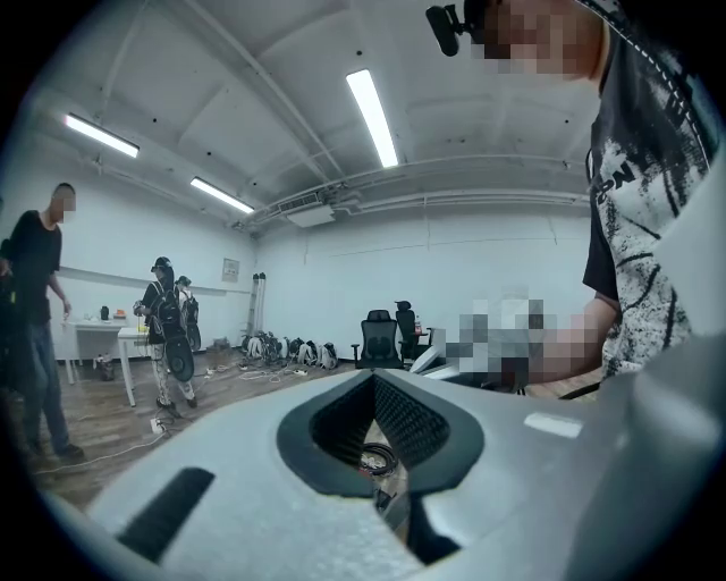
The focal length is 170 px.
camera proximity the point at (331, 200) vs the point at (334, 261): The point at (331, 200).
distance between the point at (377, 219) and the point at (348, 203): 0.69 m.
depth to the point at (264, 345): 3.01 m.
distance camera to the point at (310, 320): 3.40 m.
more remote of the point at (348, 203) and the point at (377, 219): The point at (377, 219).
